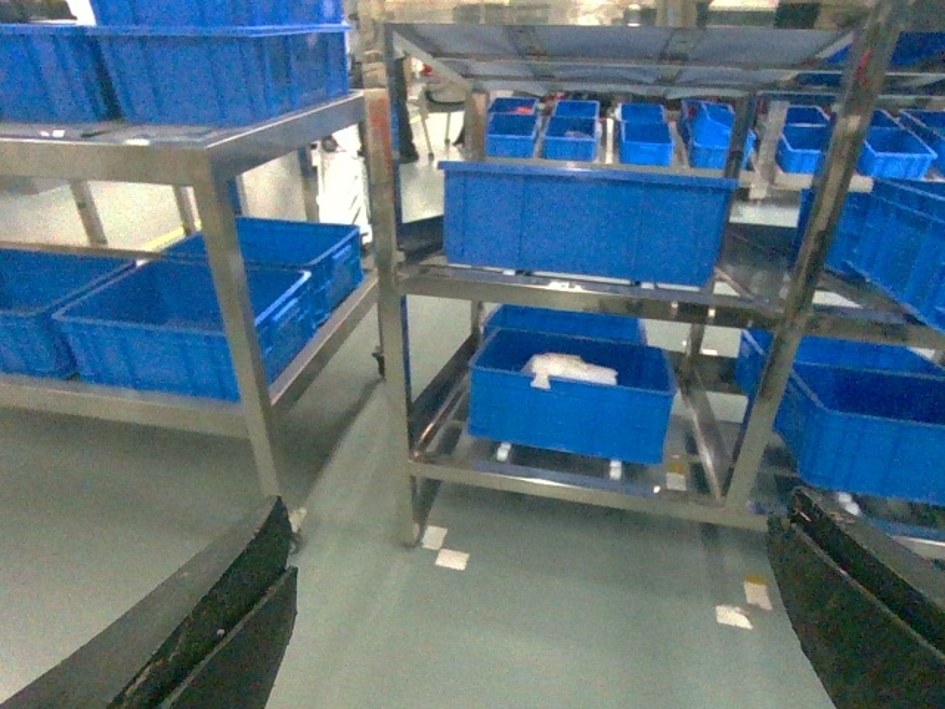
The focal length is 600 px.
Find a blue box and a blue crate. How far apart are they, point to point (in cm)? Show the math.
Blue box: at (174, 74), depth ~ 113.5 cm
Blue crate: at (617, 421), depth ~ 120.7 cm
Offset in the image plane ~ 109.0 cm
Depth offset = 120.7 - 113.5 = 7.2 cm
Distance = sqrt(offset in the image plane**2 + depth offset**2) = sqrt(109.0**2 + 7.2**2) = 109.2 cm
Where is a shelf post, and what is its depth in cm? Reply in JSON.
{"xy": [877, 40], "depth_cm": 72.8}
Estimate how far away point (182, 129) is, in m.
1.119
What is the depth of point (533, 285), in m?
0.977
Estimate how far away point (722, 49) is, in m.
0.882
